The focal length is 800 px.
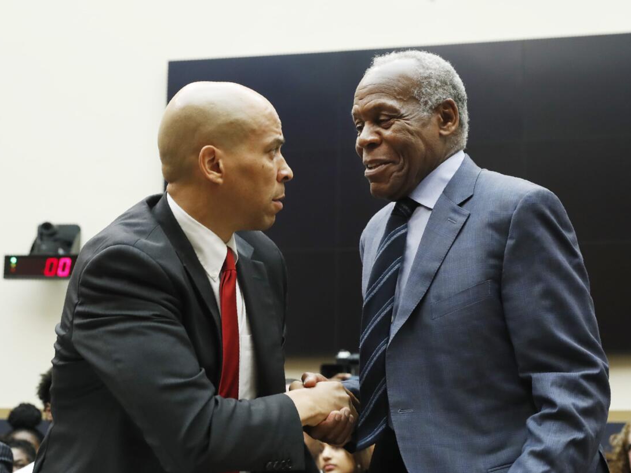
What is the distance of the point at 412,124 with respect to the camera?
1.92m

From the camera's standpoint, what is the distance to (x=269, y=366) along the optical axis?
1.77 meters

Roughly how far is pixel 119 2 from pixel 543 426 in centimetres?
667

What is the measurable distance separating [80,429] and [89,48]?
6.33m

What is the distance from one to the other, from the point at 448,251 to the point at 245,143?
51cm

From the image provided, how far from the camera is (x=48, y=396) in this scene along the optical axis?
519 cm

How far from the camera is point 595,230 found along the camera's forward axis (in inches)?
234

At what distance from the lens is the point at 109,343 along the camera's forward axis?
1519 mm

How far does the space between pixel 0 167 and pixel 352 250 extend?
11.3ft

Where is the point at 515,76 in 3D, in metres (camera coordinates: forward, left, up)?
(6.25, -1.57, 1.26)

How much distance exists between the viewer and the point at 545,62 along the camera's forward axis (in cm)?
624

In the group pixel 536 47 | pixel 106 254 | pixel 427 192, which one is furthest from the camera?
pixel 536 47

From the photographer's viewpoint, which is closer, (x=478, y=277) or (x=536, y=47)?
(x=478, y=277)

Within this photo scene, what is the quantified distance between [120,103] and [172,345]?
6047 mm

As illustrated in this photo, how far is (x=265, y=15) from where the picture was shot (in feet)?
22.9

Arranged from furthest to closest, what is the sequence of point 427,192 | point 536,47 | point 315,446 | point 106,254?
point 536,47
point 315,446
point 427,192
point 106,254

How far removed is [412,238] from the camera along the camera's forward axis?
1.89 m

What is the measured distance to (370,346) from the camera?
1854mm

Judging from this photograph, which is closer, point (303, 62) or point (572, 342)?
point (572, 342)

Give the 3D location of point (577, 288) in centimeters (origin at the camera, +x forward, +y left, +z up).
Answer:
(166, -55, -11)

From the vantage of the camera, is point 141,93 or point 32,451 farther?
point 141,93

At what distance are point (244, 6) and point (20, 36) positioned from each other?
2.18 meters

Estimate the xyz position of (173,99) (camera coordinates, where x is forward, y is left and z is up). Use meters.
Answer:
(1.76, 0.31, 0.30)
